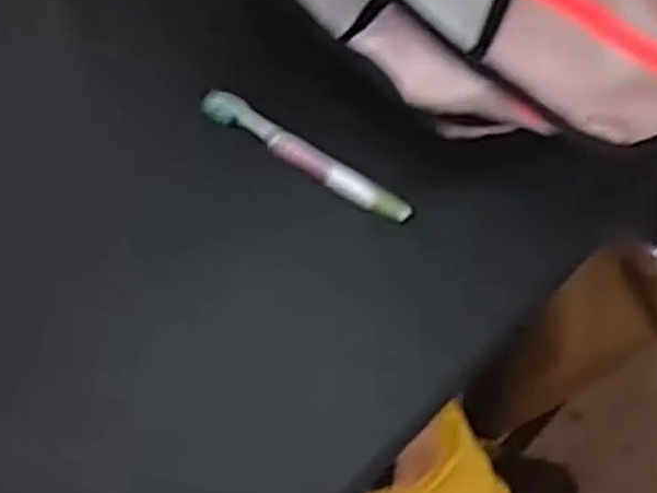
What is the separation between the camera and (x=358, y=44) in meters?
0.595

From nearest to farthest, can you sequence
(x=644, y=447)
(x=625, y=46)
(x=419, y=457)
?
1. (x=625, y=46)
2. (x=419, y=457)
3. (x=644, y=447)

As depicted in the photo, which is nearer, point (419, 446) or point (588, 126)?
point (588, 126)

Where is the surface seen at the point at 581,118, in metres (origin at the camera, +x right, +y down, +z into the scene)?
(0.142, -0.072, 0.479)

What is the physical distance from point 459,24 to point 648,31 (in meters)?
0.128

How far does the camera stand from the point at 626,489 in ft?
4.020

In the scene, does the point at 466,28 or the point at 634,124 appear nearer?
the point at 634,124

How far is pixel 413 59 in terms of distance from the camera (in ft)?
1.823

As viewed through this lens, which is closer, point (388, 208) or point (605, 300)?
point (388, 208)

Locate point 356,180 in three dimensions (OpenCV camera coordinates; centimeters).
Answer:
(1.9, -4.4, 58.6)

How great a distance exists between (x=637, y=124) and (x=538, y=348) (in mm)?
524

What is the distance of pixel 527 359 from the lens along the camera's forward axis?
3.155ft

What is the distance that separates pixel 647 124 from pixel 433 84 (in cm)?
13.9

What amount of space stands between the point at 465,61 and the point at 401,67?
42 millimetres

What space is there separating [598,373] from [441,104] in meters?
0.542

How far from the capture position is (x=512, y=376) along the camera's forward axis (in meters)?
0.967

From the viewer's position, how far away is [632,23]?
450mm

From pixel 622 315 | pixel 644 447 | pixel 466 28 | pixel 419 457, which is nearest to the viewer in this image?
pixel 466 28

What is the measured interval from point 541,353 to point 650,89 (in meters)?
0.544

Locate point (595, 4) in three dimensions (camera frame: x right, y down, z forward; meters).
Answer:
(0.146, -0.132, 0.466)

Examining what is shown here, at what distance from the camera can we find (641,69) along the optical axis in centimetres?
45.5

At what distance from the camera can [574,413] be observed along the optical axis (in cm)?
136.7

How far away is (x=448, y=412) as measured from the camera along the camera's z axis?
24.54 inches
